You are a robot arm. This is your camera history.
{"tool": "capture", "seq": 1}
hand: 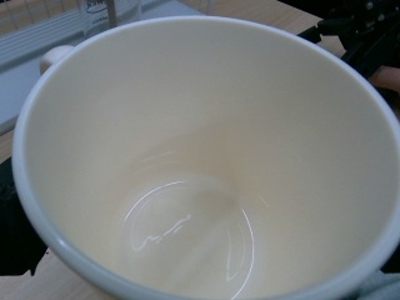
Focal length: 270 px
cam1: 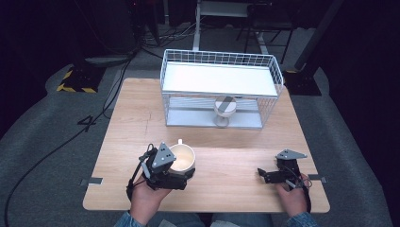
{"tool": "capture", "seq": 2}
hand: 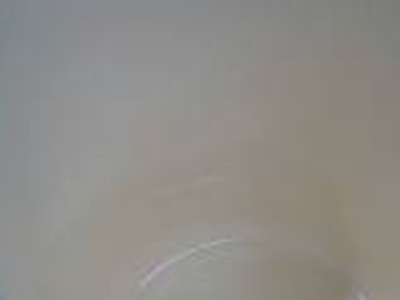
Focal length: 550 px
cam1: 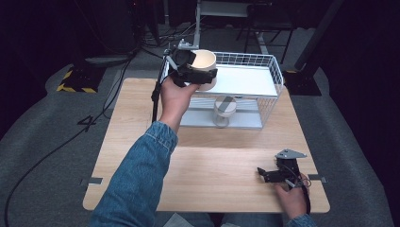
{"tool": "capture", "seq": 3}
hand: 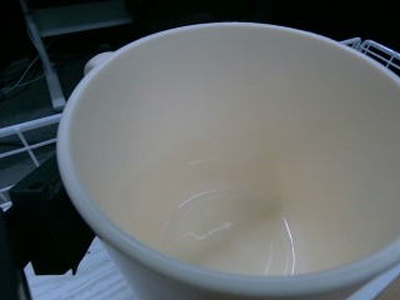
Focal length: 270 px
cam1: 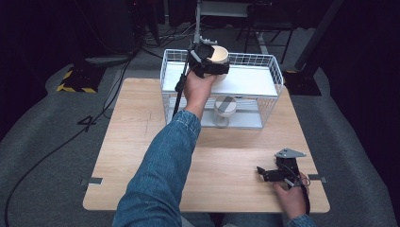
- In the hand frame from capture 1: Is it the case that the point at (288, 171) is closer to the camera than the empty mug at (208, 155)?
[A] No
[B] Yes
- [B]
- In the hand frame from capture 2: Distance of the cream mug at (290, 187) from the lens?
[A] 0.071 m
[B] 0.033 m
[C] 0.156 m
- [C]
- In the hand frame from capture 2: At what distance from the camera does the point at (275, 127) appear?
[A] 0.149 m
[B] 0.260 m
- [A]
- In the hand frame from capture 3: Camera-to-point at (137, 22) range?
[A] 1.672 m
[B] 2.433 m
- [A]
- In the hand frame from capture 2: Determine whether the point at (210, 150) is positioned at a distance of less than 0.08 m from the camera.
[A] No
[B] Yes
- [A]
